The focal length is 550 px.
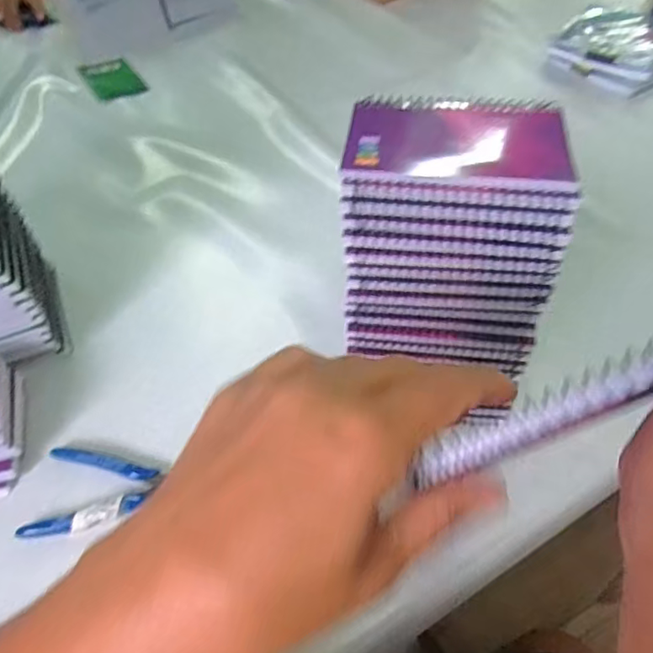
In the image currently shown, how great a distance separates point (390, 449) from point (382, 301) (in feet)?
0.720

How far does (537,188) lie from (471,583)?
10.87 inches

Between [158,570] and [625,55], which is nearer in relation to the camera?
[158,570]

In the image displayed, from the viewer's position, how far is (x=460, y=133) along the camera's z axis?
13.09 inches

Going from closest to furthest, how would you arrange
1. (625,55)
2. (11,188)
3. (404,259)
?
(404,259)
(11,188)
(625,55)

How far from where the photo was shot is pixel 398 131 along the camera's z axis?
0.333 meters

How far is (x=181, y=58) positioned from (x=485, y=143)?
70.6 cm

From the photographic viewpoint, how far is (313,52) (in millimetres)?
909

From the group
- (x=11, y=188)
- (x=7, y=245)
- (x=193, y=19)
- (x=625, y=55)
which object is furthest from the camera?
(x=193, y=19)

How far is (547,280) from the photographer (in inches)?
13.30

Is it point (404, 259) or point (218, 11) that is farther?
point (218, 11)

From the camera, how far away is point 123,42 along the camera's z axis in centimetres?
91.6

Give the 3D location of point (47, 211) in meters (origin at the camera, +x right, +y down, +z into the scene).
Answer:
(-0.339, -0.139, 0.666)

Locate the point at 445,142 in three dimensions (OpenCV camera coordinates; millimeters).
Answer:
(72, -111, 330)

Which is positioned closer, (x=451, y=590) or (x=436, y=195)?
(x=436, y=195)

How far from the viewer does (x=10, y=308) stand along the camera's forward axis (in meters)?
0.448

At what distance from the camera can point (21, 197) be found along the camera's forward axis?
66.3 centimetres

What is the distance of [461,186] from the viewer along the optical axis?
30.7 cm

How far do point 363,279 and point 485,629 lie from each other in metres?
0.558

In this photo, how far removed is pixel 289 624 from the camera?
14.9 cm

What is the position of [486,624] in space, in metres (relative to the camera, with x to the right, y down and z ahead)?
(0.202, 0.375, 0.690)

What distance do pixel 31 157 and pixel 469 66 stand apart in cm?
65.5

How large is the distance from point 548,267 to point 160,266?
39.6 cm
